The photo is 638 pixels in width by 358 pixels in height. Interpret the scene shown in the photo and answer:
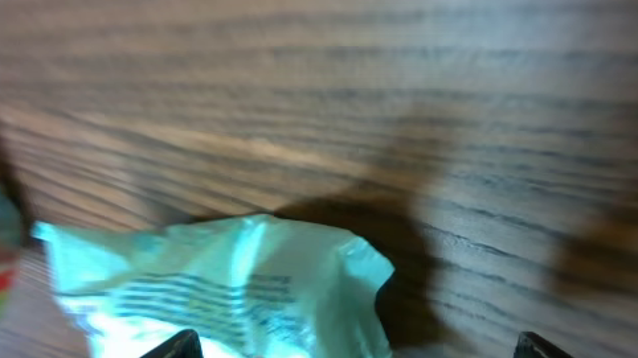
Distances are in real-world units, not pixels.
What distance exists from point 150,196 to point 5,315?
9.30 inches

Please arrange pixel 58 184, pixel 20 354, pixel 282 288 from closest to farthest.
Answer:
pixel 282 288, pixel 58 184, pixel 20 354

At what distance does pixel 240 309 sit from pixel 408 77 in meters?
0.069

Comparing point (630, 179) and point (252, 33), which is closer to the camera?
point (630, 179)

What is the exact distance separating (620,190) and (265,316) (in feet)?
0.272

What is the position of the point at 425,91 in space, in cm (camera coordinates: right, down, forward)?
(2.4, -1.9, 9.4)

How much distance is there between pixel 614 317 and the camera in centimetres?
9.2

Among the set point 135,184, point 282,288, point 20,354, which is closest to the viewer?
point 282,288

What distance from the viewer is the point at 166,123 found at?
0.142 metres

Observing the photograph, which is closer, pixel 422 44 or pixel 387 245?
pixel 422 44

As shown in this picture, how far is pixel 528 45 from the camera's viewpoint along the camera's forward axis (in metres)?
0.080

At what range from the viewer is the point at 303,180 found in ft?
0.404

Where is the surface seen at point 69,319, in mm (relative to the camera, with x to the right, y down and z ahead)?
(-145, 82, 258)

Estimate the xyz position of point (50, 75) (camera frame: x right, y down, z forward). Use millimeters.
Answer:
(-95, -37, 162)

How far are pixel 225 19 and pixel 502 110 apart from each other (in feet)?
0.237

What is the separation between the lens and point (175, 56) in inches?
5.04

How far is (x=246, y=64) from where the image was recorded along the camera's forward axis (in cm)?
11.6

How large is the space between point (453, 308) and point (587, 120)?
2.40 inches

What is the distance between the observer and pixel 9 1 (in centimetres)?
15.6

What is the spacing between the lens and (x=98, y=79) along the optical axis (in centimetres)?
15.0

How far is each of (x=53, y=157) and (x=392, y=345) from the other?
155 mm

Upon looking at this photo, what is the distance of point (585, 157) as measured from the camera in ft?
0.271

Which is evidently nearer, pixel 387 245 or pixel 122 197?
pixel 387 245
